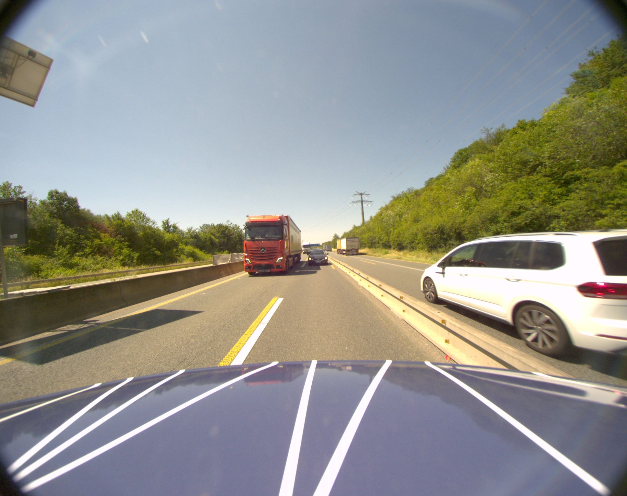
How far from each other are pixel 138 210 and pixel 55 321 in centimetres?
4650

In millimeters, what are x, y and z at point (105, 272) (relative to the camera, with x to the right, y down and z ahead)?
(-24289, 2504, 25589)

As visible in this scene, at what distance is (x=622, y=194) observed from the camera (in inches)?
365

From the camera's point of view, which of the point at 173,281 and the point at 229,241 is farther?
the point at 229,241

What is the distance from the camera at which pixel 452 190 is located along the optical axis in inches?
855

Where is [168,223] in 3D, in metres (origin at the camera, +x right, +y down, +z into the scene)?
(-34.28, -6.31, 51.55)

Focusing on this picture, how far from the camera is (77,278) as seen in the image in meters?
22.1

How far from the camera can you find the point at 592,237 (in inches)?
411

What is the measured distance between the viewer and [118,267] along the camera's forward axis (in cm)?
2836

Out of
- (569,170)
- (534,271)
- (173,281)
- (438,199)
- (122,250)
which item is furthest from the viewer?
(122,250)

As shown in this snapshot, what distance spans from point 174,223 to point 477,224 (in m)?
57.5

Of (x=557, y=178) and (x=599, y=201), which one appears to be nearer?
(x=599, y=201)

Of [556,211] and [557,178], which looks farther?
[557,178]

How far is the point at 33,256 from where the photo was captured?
2388cm

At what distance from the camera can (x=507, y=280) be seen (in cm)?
347

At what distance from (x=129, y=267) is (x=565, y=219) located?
46618 millimetres

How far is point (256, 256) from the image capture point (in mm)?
12968

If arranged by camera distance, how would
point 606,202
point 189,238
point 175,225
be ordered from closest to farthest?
1. point 606,202
2. point 175,225
3. point 189,238

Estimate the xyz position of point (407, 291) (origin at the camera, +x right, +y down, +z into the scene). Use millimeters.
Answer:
(3324, 1461, 7921)

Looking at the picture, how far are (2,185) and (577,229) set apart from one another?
51.6 m

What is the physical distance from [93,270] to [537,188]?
43372mm

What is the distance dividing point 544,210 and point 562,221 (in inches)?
40.9

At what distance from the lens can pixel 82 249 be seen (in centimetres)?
2954
